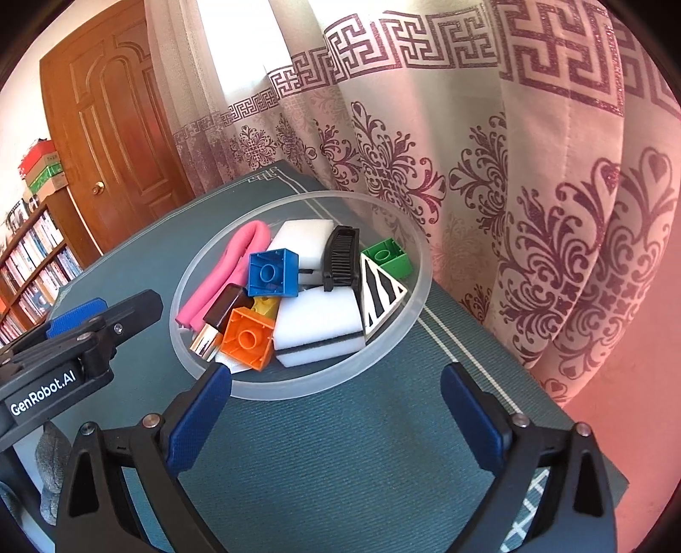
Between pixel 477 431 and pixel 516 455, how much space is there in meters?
0.022

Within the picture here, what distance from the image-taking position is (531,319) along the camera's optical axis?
12.6cm

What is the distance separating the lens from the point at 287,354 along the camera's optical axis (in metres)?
0.158

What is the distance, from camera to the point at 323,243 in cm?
20.5

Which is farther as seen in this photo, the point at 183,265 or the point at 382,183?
the point at 183,265

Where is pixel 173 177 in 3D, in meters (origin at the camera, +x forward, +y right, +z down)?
(1.103, -0.872, -0.608)

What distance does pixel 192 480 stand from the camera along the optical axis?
0.125 m

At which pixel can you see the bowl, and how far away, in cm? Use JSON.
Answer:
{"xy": [298, 389], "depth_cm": 13.2}

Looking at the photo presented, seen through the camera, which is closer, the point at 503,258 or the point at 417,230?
the point at 503,258

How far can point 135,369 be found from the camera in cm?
20.1

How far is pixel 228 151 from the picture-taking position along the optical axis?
71.4cm

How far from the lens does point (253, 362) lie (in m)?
0.164

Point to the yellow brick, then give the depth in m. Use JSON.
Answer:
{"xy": [265, 307], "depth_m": 0.185}

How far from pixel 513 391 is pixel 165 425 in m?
0.186

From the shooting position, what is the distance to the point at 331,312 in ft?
0.544

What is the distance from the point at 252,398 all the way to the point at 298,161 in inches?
20.58

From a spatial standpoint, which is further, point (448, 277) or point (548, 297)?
point (448, 277)

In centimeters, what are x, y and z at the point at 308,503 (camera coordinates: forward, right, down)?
(11.2, -1.6, 12.0)

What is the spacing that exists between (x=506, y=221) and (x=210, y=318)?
0.198 meters
